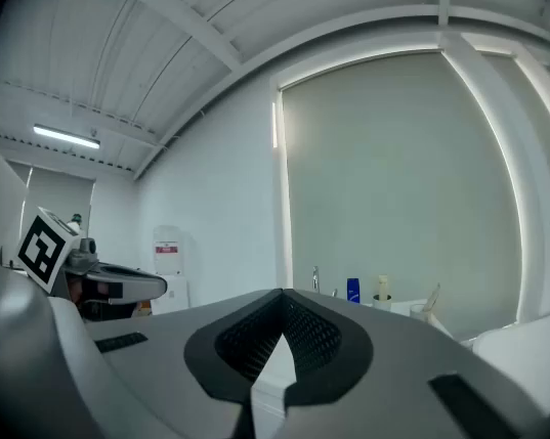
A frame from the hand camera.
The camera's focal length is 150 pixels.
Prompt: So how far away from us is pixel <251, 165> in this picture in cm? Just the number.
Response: 100.6

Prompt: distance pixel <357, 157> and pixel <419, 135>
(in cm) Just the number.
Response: 39.7

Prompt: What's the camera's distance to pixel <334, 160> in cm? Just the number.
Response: 85.6

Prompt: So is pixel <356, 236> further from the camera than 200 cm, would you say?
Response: No

